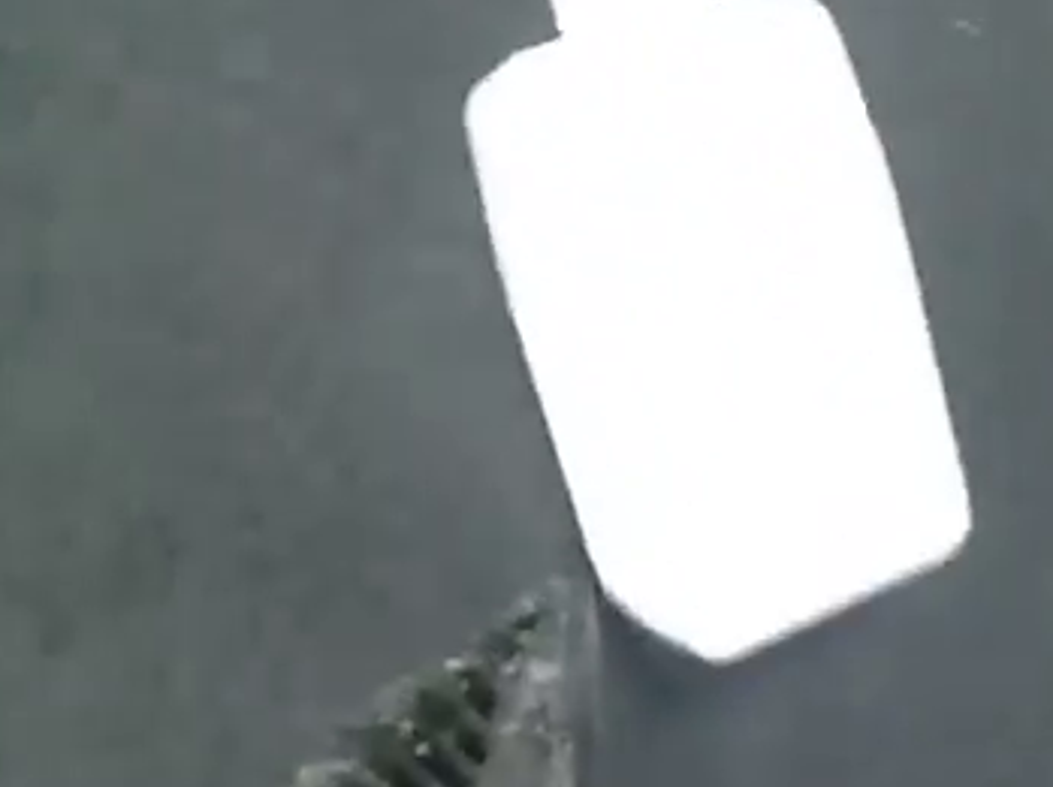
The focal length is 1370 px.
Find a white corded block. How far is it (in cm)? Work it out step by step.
Pixel: (716, 312)
Endpoints: (490, 239), (873, 126)
Apparent size = sqrt((873 - 490)^2 + (239 - 126)^2) = 399 px
Physical size ≈ 3.8 cm
Depth = focal length * physical size / apparent size = 1370 * 3.8 / 399 = 13.0 cm
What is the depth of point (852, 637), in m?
0.144
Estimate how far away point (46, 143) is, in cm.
10.2
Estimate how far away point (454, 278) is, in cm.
11.8
